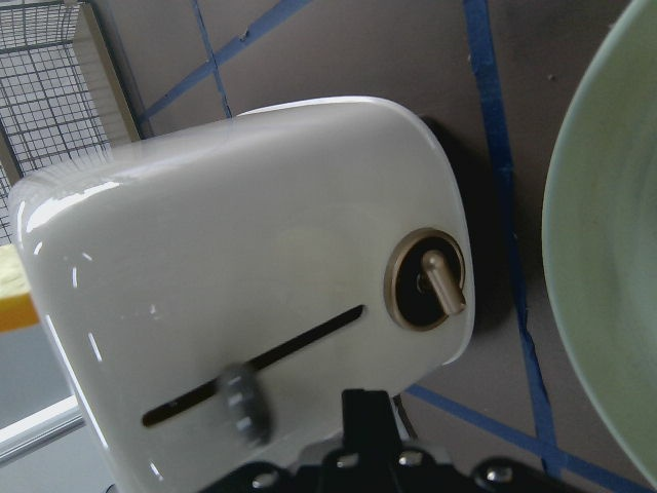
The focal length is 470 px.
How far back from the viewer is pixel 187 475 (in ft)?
0.47

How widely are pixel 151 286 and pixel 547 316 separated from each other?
0.15 metres

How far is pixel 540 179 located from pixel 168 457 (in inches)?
6.14

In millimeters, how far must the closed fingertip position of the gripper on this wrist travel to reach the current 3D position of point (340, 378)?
17

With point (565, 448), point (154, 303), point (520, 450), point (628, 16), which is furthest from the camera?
point (520, 450)

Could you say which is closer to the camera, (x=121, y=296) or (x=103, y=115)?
(x=121, y=296)

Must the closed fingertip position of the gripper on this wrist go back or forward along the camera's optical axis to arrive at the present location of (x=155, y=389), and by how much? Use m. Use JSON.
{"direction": "back", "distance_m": 0.028}

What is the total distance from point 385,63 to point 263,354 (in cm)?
14.4

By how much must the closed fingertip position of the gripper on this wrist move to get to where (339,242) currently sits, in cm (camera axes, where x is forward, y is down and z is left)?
(0.2, -6.0, 0.9)

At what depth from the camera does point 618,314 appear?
0.15 m

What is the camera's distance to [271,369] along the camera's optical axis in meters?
0.15

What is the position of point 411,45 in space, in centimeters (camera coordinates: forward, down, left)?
(20.3, -8.5, -3.3)

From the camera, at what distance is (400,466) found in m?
0.11

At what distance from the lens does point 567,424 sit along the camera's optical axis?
0.21 metres

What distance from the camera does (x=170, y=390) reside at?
134 millimetres

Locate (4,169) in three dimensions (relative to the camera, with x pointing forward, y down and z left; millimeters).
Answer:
(550, -86, 385)

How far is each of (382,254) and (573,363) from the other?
0.07m

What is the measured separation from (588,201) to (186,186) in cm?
12.4

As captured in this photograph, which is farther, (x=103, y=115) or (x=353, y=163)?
(x=103, y=115)

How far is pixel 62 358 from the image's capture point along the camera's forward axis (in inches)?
5.19

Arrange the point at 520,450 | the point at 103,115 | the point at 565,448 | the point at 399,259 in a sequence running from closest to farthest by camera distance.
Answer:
the point at 399,259
the point at 565,448
the point at 520,450
the point at 103,115

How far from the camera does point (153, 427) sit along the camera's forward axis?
5.26 inches

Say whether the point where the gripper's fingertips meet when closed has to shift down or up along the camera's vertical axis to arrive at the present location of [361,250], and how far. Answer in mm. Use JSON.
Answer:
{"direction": "up", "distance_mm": 58}

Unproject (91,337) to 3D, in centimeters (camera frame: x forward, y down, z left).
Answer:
(12.6, 2.5, 6.5)

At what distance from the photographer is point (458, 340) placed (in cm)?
20.1

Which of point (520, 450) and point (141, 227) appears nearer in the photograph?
point (141, 227)

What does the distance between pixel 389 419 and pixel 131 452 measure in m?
0.07
